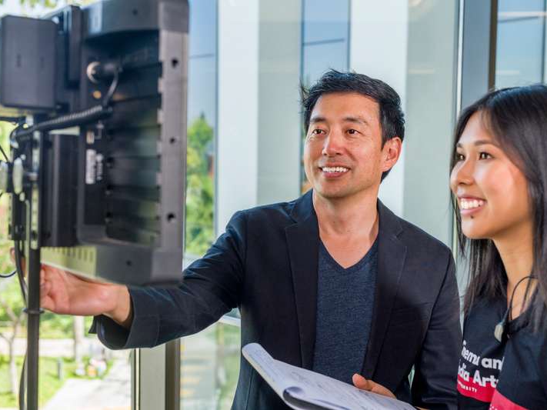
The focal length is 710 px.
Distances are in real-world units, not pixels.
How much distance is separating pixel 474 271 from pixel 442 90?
135cm

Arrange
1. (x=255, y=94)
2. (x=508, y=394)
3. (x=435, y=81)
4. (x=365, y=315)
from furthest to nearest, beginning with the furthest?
1. (x=255, y=94)
2. (x=435, y=81)
3. (x=365, y=315)
4. (x=508, y=394)

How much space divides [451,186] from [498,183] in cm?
16

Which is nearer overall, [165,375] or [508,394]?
[508,394]

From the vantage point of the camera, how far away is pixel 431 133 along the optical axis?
272 cm

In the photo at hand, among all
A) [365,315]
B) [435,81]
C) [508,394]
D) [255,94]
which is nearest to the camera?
[508,394]

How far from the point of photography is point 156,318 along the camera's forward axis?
148 cm

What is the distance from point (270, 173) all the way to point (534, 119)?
206 centimetres

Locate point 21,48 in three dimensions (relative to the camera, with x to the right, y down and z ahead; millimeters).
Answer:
(-318, -198, 900)

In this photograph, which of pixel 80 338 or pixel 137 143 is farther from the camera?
pixel 80 338

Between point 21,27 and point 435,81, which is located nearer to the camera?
point 21,27

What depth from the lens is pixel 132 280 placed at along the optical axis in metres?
0.88

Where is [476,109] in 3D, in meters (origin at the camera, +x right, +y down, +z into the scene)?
(0.37, -0.17, 1.30)

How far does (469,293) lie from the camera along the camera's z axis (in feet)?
4.64

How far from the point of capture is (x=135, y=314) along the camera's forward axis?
141cm

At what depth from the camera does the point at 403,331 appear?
1698 millimetres

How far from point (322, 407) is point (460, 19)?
5.86 ft

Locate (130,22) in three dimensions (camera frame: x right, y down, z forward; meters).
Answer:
(-0.17, -0.22, 0.86)

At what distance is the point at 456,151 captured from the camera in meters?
1.36

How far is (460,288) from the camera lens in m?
2.47

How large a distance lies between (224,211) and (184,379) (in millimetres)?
754

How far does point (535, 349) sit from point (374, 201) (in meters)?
0.78

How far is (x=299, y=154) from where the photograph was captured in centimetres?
314
